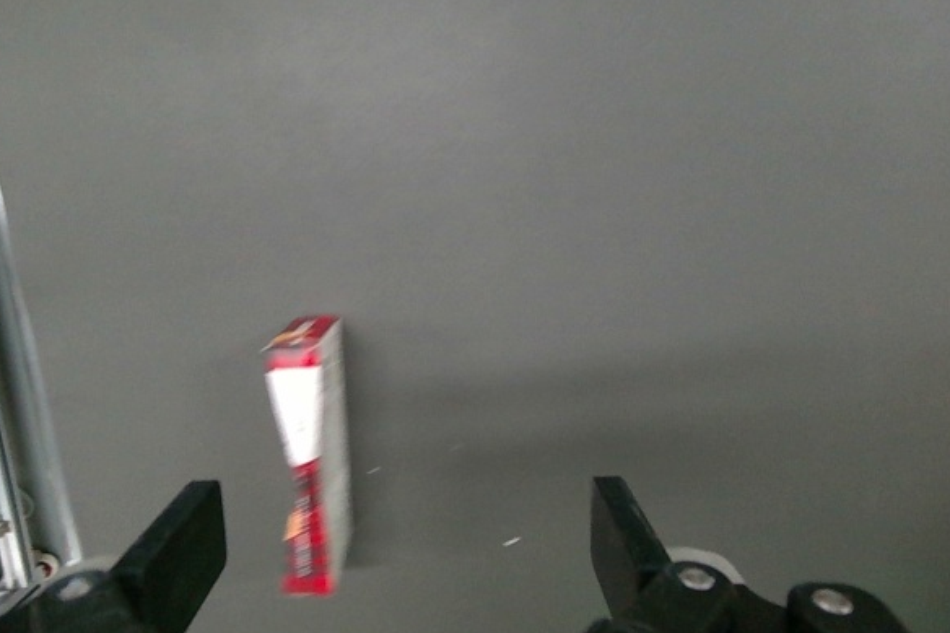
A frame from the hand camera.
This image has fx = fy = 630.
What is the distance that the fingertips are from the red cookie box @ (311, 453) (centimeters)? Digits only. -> 35.4
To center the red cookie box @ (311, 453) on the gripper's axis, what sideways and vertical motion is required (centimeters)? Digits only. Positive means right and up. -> -9.4, -13.5
